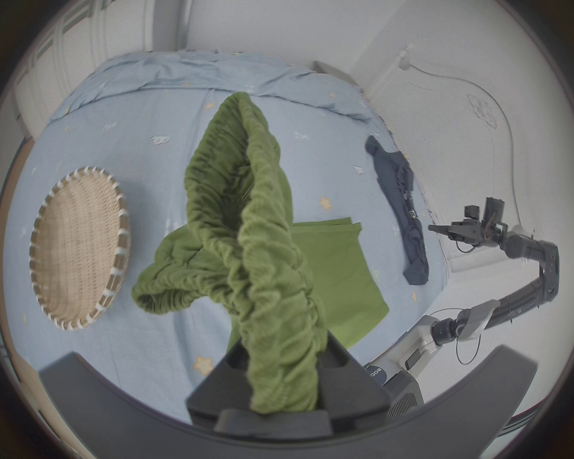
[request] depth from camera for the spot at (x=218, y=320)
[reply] 22.5 centimeters
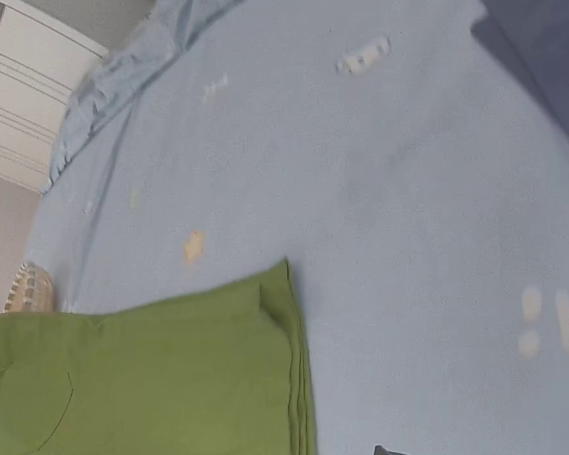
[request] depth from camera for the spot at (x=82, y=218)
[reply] 63.9 centimeters
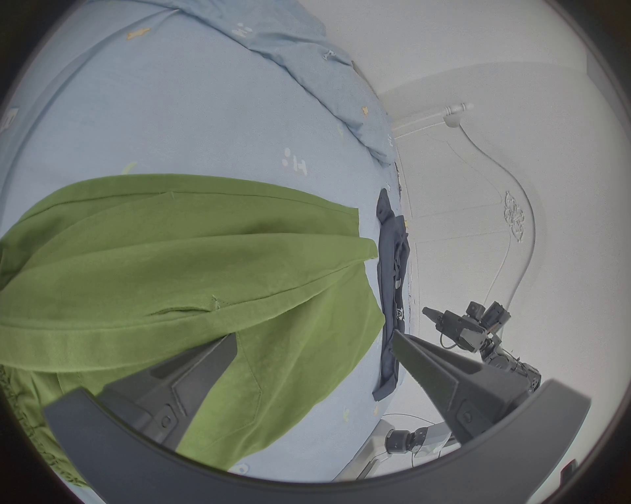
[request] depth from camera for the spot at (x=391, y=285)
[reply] 48.7 centimeters
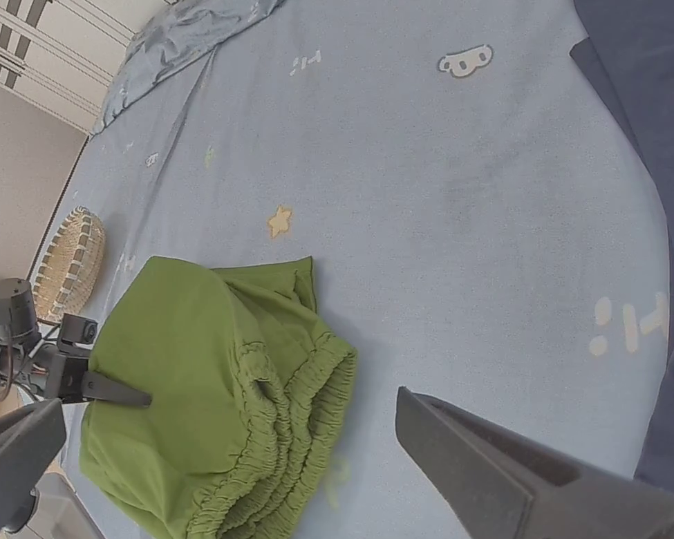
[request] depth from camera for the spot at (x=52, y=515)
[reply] 35.9 centimeters
